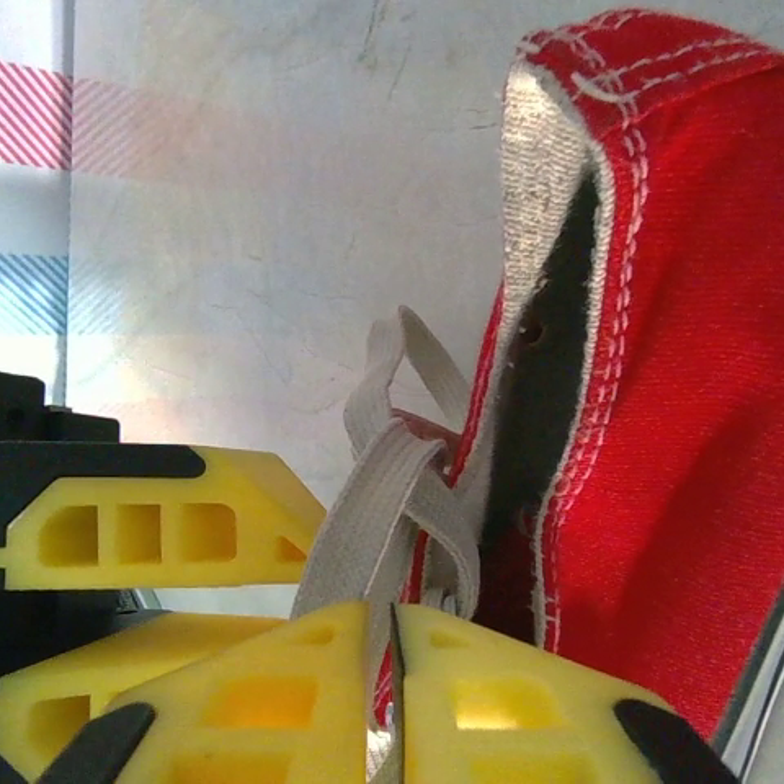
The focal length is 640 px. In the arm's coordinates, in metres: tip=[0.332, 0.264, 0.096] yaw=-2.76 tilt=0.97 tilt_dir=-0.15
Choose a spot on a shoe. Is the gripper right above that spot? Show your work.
Shoe: at (678, 448)
Where the gripper would land: (533, 585)
Gap right in the picture ≈ 0.024 m
Gap up in the picture ≈ 0.026 m
Picture right, in the arm's axes = (cos(yaw), sin(yaw)) = (cos(-2.76), sin(-2.76)) = (-0.928, -0.372)
Picture up, in the arm's axes = (-sin(yaw), cos(yaw)) = (0.372, -0.928)
Move = gap right × picture right + gap up × picture up = 0.024 × (-0.928, -0.372) + 0.026 × (0.372, -0.928) = (-0.013, -0.033) m
New position = tip + move = (0.332, 0.264) + (-0.013, -0.033) = (0.319, 0.231) m
Distance to move = √((-0.013)² + (-0.033)²) = 0.035 m
Lined up (within 0.02 m)? 0.035 ≥ 0.02, so no
